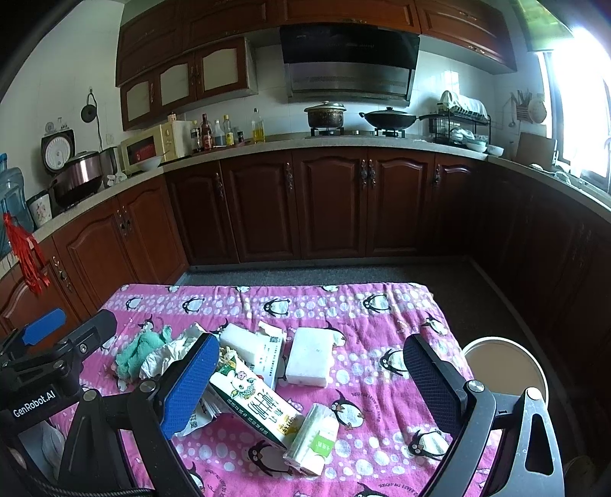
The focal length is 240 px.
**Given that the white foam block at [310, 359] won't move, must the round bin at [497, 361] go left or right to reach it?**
left

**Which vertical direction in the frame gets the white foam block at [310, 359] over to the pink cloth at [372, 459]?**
down

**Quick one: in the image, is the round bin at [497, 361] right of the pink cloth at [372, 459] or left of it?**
right

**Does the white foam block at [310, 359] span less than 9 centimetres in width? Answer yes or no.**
yes

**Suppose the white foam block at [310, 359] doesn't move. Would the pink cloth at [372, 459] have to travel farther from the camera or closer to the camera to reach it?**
farther

